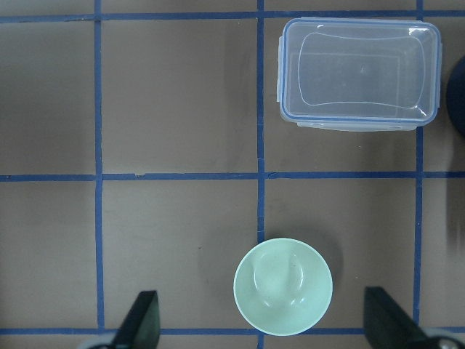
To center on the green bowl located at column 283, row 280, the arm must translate right.
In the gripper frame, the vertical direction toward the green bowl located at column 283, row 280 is down.
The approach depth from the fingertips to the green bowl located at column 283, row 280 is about 33.0 cm.
